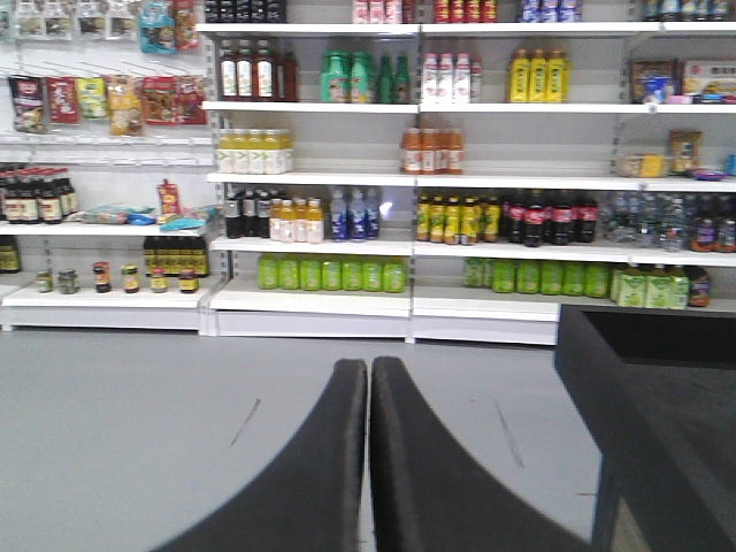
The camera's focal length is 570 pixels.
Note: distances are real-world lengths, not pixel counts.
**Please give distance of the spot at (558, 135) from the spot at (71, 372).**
221.4cm

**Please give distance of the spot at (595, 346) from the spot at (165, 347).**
204.0cm

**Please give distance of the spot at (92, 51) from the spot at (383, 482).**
296.1cm

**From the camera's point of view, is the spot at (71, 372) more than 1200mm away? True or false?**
true

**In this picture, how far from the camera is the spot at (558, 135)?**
252.4cm

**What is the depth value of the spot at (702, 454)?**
59.2cm

